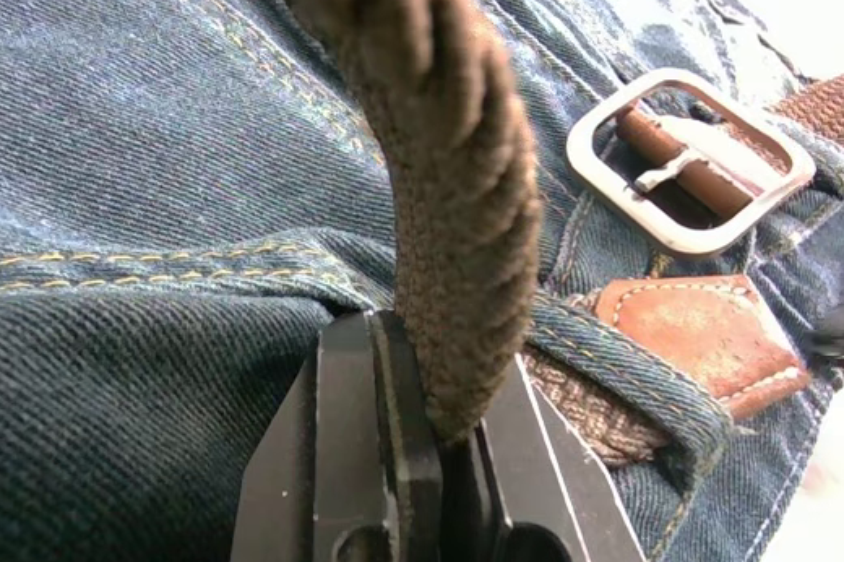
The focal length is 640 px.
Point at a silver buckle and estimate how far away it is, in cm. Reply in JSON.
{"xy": [685, 241], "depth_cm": 13.5}
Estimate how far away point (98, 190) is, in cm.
9.9
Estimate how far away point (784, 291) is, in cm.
16.1
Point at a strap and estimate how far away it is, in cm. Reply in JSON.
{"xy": [452, 273], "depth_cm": 5.4}
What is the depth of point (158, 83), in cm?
11.5
